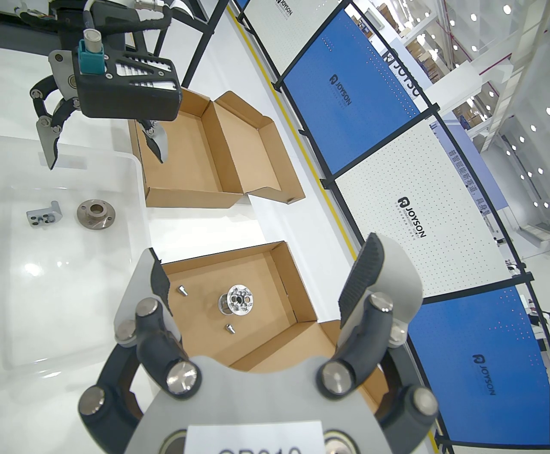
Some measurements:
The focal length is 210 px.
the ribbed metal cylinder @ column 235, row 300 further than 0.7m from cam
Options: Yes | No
No
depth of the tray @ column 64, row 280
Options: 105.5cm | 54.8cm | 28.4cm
28.4cm
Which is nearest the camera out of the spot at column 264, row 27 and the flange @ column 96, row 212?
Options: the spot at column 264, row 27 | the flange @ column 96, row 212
the flange @ column 96, row 212
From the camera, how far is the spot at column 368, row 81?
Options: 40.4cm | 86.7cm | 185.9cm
185.9cm
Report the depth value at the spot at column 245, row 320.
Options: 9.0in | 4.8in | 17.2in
17.2in
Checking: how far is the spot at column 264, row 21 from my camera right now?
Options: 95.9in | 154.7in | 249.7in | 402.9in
95.9in
